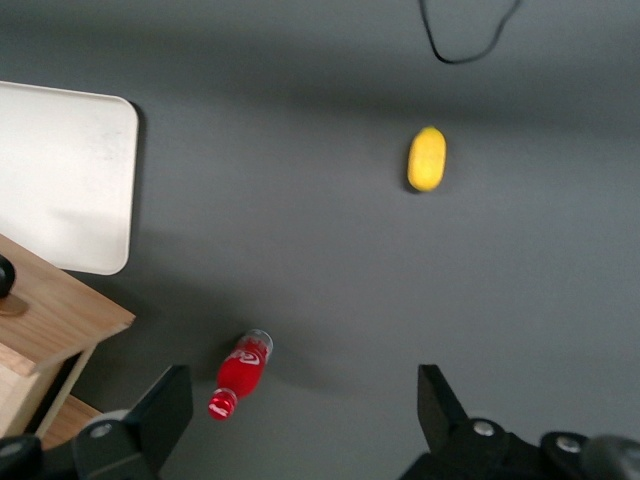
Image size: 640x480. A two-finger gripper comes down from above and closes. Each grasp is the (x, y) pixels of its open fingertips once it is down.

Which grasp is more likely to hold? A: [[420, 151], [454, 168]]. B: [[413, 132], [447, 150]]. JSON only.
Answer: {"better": "B", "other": "finger_hits_object"}

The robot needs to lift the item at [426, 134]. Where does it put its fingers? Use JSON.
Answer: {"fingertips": [[401, 156], [447, 162]]}

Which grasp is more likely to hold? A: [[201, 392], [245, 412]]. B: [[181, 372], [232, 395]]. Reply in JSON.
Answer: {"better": "A", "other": "finger_hits_object"}

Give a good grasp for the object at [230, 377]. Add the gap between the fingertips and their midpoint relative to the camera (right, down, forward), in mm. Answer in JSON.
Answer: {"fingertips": [[206, 374], [255, 402]], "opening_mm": 67, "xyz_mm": [-111, 176, 454]}

